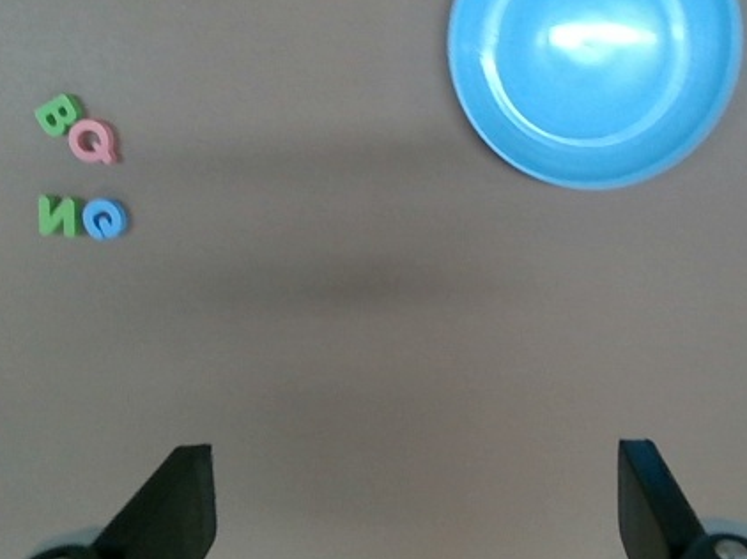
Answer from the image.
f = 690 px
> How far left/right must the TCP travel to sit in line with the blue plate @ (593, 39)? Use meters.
0.107 right
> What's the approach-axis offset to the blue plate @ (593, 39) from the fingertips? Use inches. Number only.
13.2
